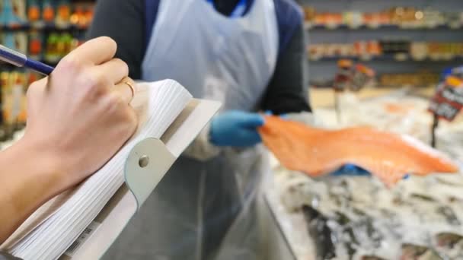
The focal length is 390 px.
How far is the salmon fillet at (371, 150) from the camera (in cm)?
68.2
